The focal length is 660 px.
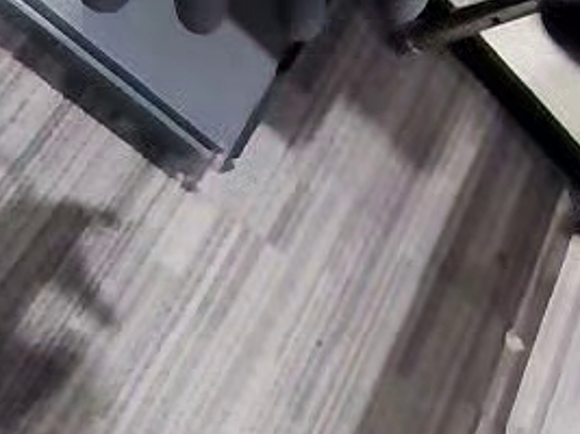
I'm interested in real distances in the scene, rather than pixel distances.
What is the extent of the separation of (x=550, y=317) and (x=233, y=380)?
1.661 feet

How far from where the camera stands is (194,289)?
0.670 m

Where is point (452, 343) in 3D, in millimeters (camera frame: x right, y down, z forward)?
(207, 159, 854)

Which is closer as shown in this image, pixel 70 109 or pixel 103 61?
pixel 103 61

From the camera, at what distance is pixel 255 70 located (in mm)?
579

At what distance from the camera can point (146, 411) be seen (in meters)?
0.635

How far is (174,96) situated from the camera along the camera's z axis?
52.7 cm

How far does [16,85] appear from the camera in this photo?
1.929ft

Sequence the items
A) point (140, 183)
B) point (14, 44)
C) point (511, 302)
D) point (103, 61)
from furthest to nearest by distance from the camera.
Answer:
point (511, 302) > point (140, 183) > point (14, 44) > point (103, 61)

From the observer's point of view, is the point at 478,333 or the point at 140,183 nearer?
the point at 140,183

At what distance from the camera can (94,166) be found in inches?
24.48

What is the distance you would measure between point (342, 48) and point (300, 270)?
0.274 meters

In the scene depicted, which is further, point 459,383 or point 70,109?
point 459,383

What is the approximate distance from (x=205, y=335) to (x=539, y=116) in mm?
578

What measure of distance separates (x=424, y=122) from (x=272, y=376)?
14.97 inches

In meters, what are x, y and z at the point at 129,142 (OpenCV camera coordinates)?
(-0.158, -0.074, 0.642)

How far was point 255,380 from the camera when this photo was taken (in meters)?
0.699

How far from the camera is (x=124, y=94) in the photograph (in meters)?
0.514

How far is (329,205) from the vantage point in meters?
0.767

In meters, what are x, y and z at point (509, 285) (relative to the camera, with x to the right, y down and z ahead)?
(0.301, 0.092, 0.919)

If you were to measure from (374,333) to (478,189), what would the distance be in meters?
0.260

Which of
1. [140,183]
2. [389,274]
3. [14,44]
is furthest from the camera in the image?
[389,274]

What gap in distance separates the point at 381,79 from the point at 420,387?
0.382m
